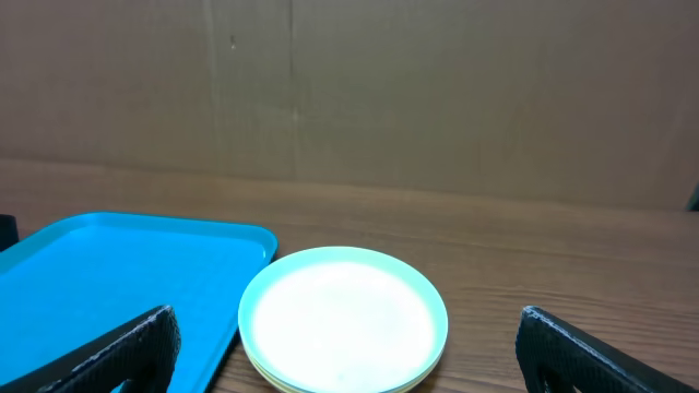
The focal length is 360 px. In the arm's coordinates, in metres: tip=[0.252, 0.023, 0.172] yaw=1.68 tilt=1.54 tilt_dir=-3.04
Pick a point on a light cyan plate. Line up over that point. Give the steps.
Light cyan plate: at (321, 255)
Going straight down, the gripper lands: below the image
Error right in the image ≈ -0.024 m
Error up in the image ≈ 0.257 m
Image right, in the arm's axes = (cos(yaw), sin(yaw)) = (cos(1.68), sin(1.68)) = (-0.109, 0.994)
Image up, in the arm's axes = (-sin(yaw), cos(yaw)) = (-0.994, -0.109)
Move = error right · image right + error up · image up = -0.024 · (-0.109, 0.994) + 0.257 · (-0.994, -0.109) = (-0.253, -0.052) m
New position = tip + move = (0.252, 0.023) + (-0.253, -0.052) = (-0.001, -0.029) m
Distance to move = √((-0.253)² + (-0.052)²) = 0.258 m
Lined up to begin with (within 0.02 m)? 0.258 ≥ 0.02, so no
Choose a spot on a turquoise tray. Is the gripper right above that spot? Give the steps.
Turquoise tray: at (107, 265)
Going straight down, the gripper lands: below the image
Error right in the image ≈ -0.268 m
Error up in the image ≈ 0.254 m
Image right, in the arm's axes = (cos(yaw), sin(yaw)) = (cos(1.68), sin(1.68)) = (-0.109, 0.994)
Image up, in the arm's axes = (-sin(yaw), cos(yaw)) = (-0.994, -0.109)
Move = error right · image right + error up · image up = -0.268 · (-0.109, 0.994) + 0.254 · (-0.994, -0.109) = (-0.223, -0.294) m
New position = tip + move = (0.252, 0.023) + (-0.223, -0.294) = (0.029, -0.271) m
Distance to move = √((-0.223)² + (-0.294)²) = 0.369 m
Lined up (within 0.02 m)? 0.369 ≥ 0.02, so no
